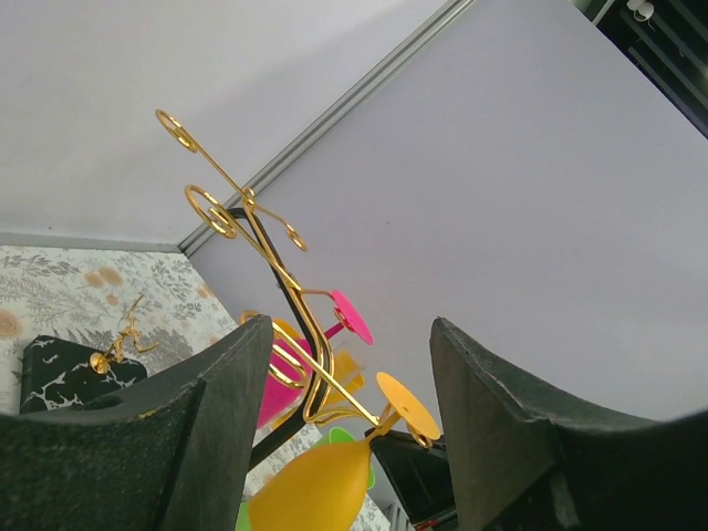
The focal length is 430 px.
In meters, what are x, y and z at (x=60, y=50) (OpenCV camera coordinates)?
(-0.289, -0.216, 0.415)

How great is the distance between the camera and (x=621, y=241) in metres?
0.831

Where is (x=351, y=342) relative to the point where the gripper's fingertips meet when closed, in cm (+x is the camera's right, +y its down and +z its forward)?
(-0.8, 13.5, 78.2)

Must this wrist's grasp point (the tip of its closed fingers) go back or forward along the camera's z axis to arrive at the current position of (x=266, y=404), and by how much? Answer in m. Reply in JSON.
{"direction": "forward", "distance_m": 0.310}

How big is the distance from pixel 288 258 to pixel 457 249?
36.7 cm

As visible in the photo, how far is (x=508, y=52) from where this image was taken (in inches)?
34.11

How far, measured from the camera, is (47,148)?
502 mm

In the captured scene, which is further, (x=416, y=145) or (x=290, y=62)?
(x=416, y=145)

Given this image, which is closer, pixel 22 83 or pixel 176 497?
pixel 176 497

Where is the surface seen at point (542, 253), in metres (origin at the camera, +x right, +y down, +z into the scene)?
(0.372, -0.035, 0.859)

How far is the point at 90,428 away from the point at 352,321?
0.419m

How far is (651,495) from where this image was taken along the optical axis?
4.4 centimetres

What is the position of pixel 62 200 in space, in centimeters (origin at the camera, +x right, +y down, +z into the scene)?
(-41.1, -9.8, 59.3)

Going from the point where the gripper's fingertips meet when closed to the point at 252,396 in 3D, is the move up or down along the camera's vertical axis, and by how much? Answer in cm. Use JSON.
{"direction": "down", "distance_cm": 1.8}

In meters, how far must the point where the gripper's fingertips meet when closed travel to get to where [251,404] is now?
0.042

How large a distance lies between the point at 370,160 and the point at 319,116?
14.3 cm

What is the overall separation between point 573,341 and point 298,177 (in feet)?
2.187

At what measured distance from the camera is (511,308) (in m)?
0.871

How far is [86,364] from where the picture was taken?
19.00 inches

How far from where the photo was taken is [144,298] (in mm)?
697

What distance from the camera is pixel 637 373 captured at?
2.714 ft

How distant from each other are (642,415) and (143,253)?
1000 millimetres

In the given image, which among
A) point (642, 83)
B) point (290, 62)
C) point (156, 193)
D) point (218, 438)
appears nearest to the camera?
point (218, 438)

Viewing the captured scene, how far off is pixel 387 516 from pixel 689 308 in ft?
2.382

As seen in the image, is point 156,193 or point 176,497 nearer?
point 176,497

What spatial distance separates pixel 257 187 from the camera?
94.8 cm

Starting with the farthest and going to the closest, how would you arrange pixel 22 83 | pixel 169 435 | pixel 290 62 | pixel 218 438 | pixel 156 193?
pixel 156 193 → pixel 290 62 → pixel 22 83 → pixel 218 438 → pixel 169 435
